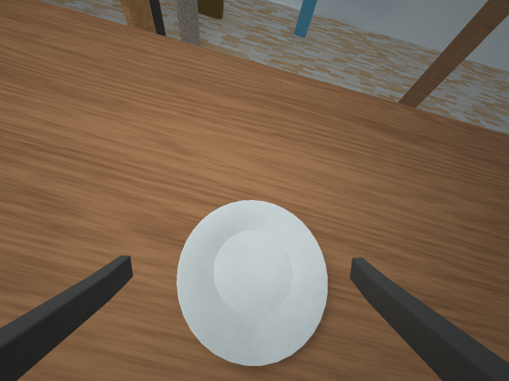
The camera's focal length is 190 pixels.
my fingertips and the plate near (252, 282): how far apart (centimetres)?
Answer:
13.6
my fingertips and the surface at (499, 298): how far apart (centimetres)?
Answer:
38.9
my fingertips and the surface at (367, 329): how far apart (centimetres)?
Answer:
21.1
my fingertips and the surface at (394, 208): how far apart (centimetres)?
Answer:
31.7
